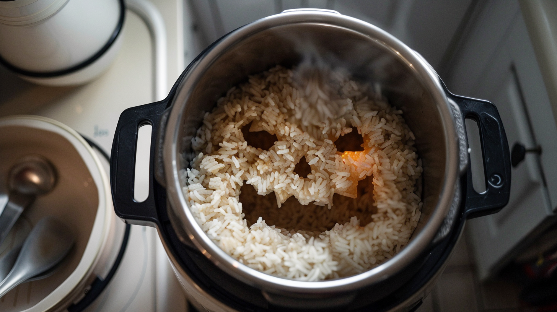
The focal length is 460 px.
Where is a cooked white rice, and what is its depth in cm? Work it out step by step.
Position in the image: (331, 173)
Edges: (194, 150), (420, 202)
Apparent size = √((420 - 194)² + (202 - 150)²) = 232 px
True size ≈ 21.4 cm
Depth = focal length × true size / apparent size = 460 × 21.4 / 232 = 42.4 cm
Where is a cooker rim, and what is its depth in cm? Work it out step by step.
Position in the image: (325, 284)
Edges: (167, 175), (456, 141)
Apparent size = √((456 - 167)² + (175 - 141)²) = 291 px
True size ≈ 22.1 cm
Depth = focal length × true size / apparent size = 460 × 22.1 / 291 = 34.9 cm
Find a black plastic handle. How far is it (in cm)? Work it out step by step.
Position in the image: (128, 163)
Edges: (129, 223), (138, 106)
Apparent size = √((138 - 129)² + (223 - 106)²) = 117 px
True size ≈ 9.4 cm
Depth = focal length × true size / apparent size = 460 × 9.4 / 117 = 37.0 cm
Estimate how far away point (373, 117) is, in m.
0.430
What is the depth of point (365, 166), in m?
0.418
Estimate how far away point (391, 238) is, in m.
0.381
